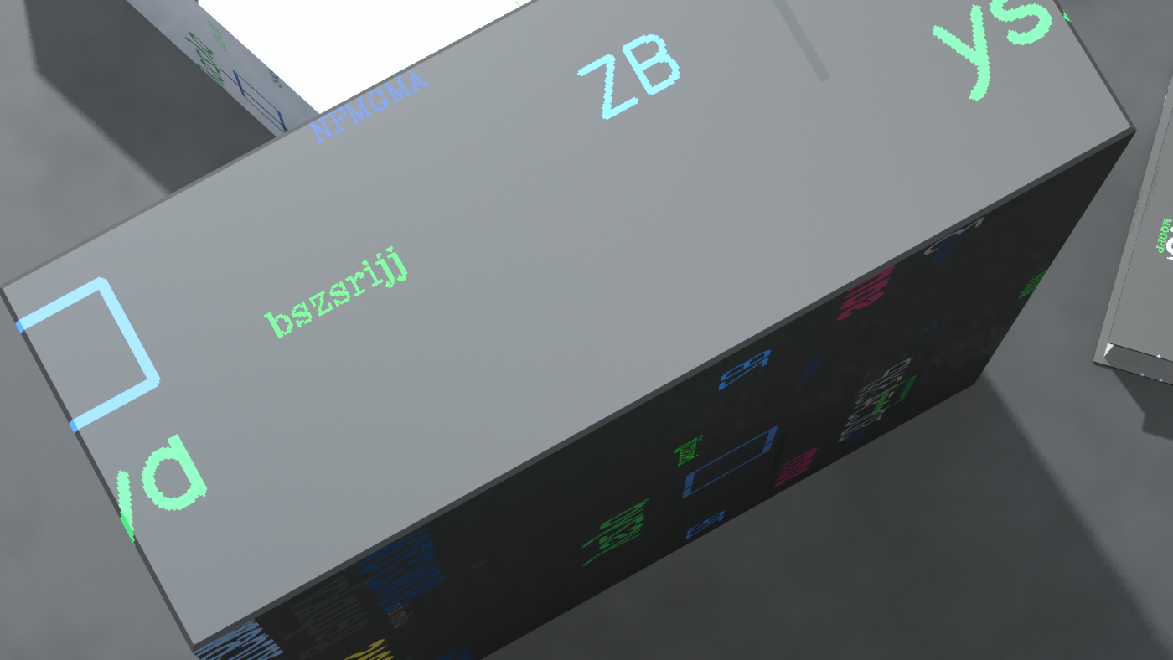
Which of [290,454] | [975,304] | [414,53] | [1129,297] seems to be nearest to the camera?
[290,454]

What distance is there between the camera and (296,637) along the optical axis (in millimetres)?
519

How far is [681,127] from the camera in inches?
19.40

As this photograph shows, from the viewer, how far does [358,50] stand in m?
0.641

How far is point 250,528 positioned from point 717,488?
16.8 centimetres

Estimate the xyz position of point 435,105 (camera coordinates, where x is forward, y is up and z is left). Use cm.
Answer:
(49.3, 3.4, 2.3)

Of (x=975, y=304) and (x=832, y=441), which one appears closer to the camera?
(x=975, y=304)

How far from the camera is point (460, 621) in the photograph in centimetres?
61.0

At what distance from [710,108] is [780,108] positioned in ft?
0.035

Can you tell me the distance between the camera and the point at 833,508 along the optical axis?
69.7 centimetres

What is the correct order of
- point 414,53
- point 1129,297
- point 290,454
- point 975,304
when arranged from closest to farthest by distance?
point 290,454 → point 975,304 → point 414,53 → point 1129,297

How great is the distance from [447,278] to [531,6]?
1.74 inches

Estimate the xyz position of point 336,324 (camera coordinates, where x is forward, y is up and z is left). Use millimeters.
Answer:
(487, 1, 37)

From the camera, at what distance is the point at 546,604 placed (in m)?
0.659

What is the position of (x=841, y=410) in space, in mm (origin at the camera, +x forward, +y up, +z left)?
(621, -15, -49)

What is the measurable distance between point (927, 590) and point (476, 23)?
158mm

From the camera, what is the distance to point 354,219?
490 millimetres

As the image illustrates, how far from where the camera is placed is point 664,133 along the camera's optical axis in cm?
49.3

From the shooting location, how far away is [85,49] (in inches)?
28.21

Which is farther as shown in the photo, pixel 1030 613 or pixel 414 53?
pixel 1030 613

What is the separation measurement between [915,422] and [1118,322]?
0.162 feet
